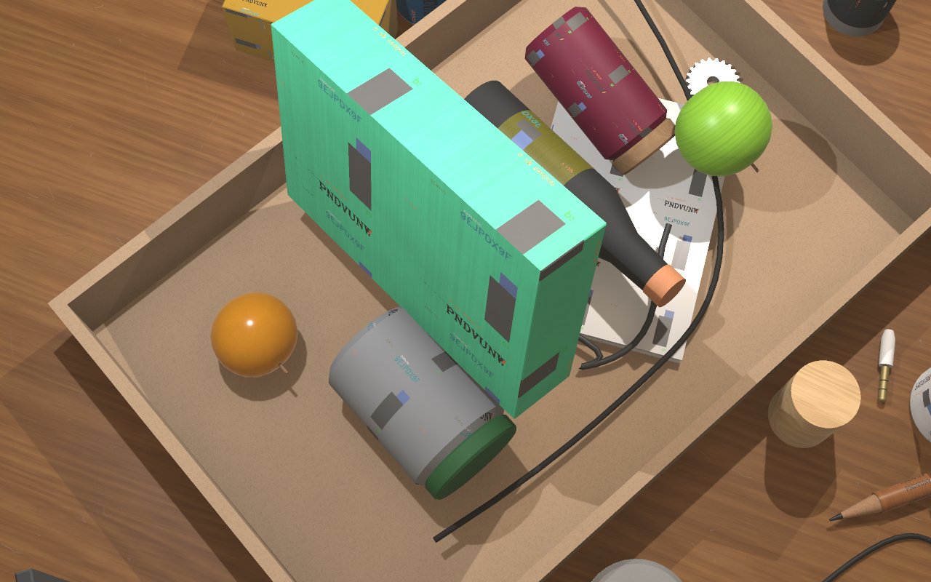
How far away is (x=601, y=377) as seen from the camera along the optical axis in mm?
1026

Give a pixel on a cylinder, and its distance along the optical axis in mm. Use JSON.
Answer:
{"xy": [814, 404], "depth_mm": 947}

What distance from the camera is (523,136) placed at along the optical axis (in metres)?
1.020

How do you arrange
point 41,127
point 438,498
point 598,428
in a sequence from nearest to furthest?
point 438,498
point 598,428
point 41,127

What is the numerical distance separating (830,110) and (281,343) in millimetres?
493

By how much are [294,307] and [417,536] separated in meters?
0.213

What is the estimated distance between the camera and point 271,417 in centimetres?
101.3

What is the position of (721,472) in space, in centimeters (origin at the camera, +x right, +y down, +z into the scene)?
(20.3, 14.4, 100.5)

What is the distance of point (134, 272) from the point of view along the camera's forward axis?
1.005m

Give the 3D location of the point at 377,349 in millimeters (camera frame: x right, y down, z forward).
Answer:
(-65, 43, 939)

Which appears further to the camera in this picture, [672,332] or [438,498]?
[672,332]

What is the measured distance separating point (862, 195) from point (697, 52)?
0.190 metres

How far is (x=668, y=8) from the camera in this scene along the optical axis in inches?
44.65

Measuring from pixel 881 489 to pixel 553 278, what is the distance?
37.7 cm

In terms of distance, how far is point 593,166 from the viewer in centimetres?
107.3

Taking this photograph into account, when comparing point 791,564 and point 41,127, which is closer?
point 791,564

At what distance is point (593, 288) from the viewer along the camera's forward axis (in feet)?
3.408

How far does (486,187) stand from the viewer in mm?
798
